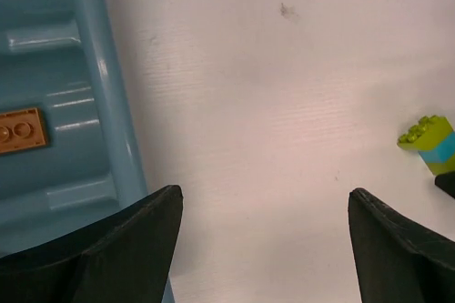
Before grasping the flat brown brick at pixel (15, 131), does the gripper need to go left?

Yes

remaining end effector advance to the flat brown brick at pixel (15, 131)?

About 115 mm

